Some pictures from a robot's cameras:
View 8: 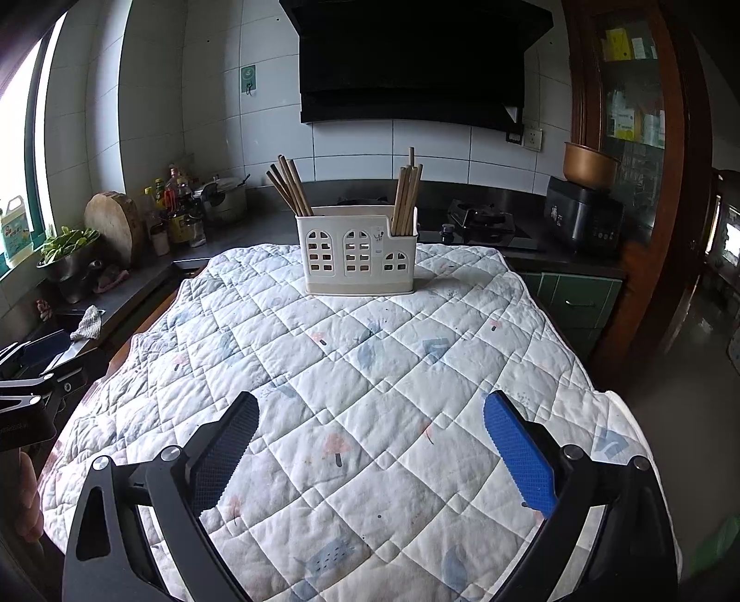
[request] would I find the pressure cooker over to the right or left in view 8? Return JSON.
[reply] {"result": "left"}
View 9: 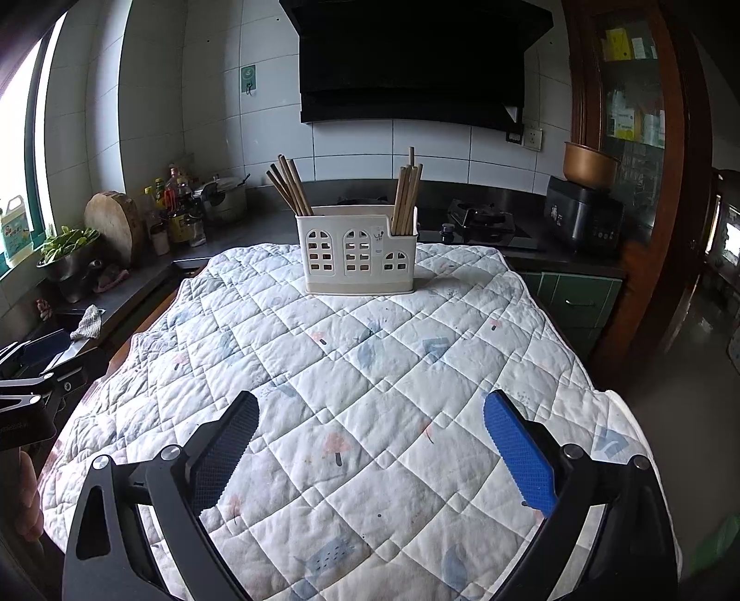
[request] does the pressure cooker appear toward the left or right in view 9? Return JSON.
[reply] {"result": "left"}
